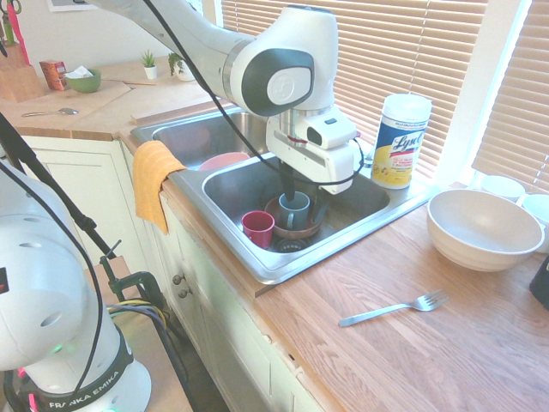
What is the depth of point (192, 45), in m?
0.455
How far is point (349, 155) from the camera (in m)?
0.512
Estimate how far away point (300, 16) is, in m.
0.428
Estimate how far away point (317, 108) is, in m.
0.498
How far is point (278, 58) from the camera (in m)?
0.406
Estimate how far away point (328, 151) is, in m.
0.499
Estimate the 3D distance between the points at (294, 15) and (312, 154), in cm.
20.2
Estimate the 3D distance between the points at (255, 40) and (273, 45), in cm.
2.8
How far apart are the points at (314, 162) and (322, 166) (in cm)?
1.9
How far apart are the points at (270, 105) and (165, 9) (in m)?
0.167
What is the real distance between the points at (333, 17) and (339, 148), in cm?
17.4
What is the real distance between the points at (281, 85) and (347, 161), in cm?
16.1
